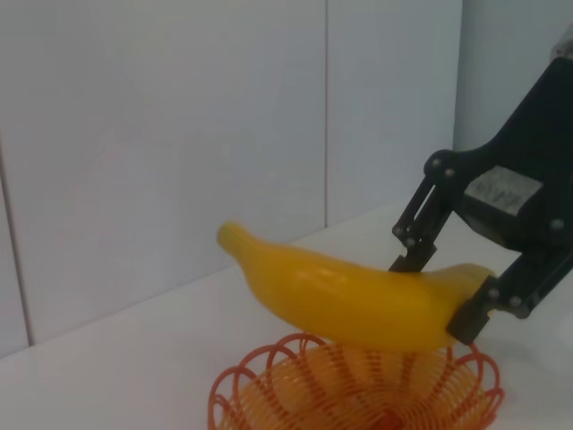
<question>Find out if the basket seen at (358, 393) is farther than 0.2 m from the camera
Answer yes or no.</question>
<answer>yes</answer>
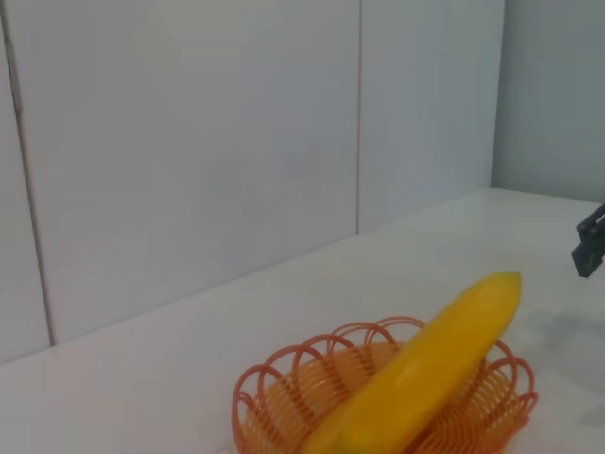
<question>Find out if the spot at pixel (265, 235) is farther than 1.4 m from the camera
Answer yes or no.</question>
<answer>no</answer>
